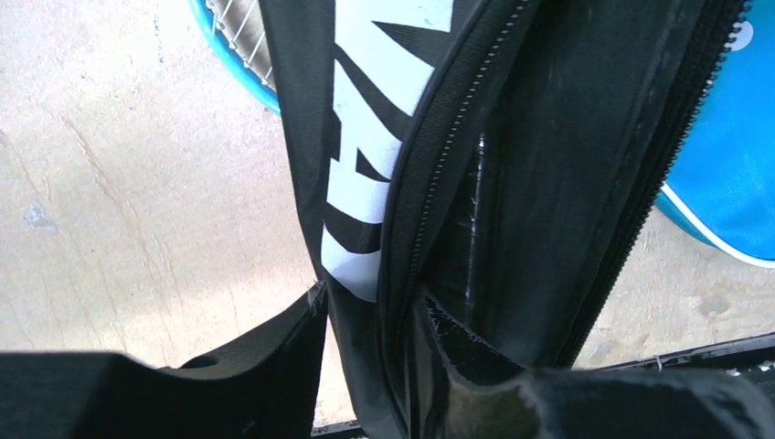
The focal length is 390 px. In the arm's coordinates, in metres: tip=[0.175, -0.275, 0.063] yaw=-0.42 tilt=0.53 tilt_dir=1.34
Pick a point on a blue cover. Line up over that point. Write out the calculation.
Blue cover: pixel (719, 183)
Spot straight below the gripper: (373, 289)
Error right in the image ≈ 0.134 m
Error up in the image ≈ 0.039 m
Image right, in the arm's axes = (cos(yaw), sin(yaw)) = (cos(-0.42), sin(-0.42)) = (0.913, -0.408)
Image up, in the arm's axes = (-sin(yaw), cos(yaw)) = (0.408, 0.913)
Move = error right · image right + error up · image up = 0.134 · (0.913, -0.408) + 0.039 · (0.408, 0.913) = (0.138, -0.019) m
Goal = tip + move = (0.175, -0.275) + (0.138, -0.019) = (0.313, -0.294) m
Distance to move = √(0.138² + (-0.019)²) = 0.139 m
Lined up to begin with (within 0.02 m)? 0.139 ≥ 0.02, so no
